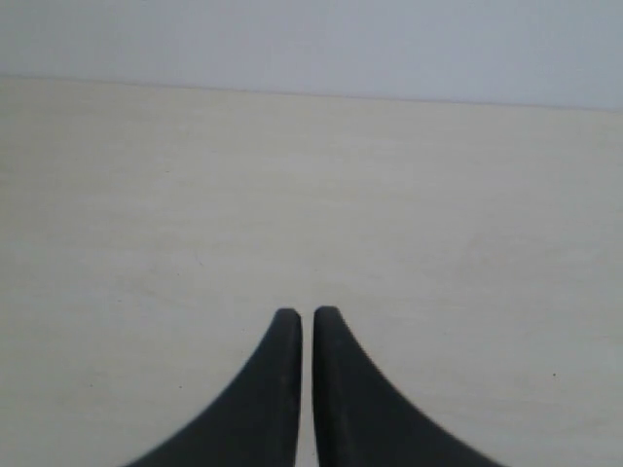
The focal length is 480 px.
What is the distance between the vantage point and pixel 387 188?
1.569 feet

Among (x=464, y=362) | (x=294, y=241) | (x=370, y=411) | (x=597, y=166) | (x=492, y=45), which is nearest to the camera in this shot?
(x=370, y=411)

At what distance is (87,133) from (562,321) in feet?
1.66

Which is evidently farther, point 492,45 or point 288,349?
point 492,45

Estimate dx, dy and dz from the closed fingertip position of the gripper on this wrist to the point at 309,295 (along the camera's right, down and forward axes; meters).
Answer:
(0.000, 0.029, 0.238)

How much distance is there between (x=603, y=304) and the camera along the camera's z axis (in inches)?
14.22

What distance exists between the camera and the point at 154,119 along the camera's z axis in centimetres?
58.3

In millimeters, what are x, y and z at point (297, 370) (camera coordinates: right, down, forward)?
(-2, 29, 89)

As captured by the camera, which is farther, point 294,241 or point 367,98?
point 367,98

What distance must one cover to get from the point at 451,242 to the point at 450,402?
0.15 meters

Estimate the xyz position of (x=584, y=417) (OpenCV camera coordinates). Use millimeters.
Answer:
(162, 120, 286)

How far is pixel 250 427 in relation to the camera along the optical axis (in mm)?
68

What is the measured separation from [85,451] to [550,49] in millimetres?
638

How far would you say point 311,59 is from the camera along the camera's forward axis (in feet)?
2.08

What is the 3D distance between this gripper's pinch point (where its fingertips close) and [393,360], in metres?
0.21

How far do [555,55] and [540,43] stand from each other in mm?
27

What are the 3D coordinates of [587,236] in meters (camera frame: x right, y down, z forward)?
(0.244, 0.020, 0.426)

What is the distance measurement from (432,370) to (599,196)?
29.1 centimetres

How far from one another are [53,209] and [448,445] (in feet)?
1.46

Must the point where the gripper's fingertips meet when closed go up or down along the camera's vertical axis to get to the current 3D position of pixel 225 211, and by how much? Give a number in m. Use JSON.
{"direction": "up", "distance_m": 0.034}

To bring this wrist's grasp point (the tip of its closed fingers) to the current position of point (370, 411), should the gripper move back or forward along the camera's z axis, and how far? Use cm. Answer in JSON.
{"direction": "back", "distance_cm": 4.7}

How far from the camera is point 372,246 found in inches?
15.97

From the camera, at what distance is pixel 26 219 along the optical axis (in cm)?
42.1

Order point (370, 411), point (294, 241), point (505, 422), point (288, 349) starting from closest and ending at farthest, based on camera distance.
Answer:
point (370, 411) → point (288, 349) → point (505, 422) → point (294, 241)

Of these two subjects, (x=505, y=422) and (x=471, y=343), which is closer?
(x=505, y=422)

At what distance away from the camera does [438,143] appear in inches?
21.93

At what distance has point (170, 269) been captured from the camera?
0.38 meters
